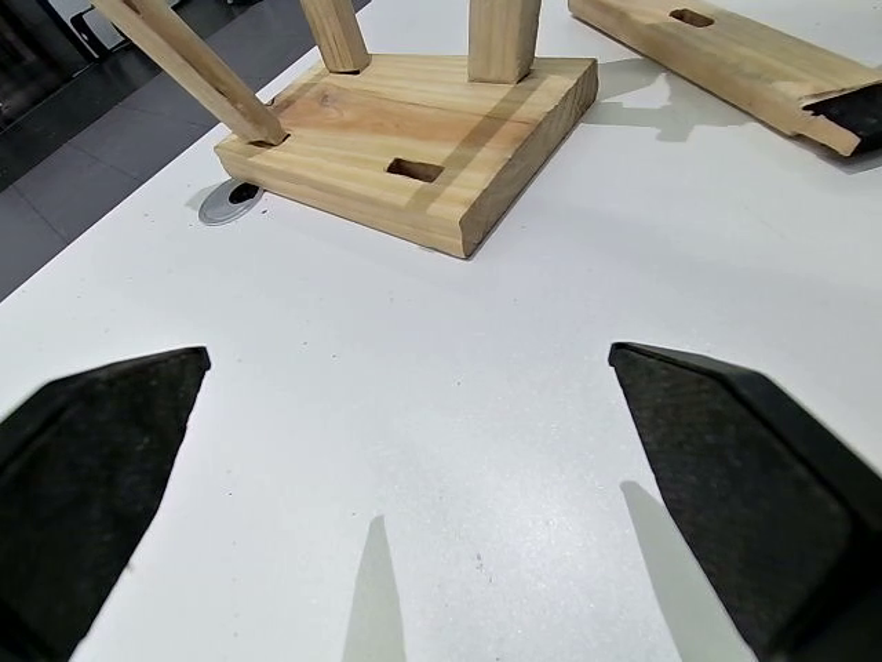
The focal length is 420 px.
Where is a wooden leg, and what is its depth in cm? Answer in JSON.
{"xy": [148, 21], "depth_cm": 22.6}
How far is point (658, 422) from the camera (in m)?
0.080
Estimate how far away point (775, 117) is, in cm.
20.5
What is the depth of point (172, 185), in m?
0.385
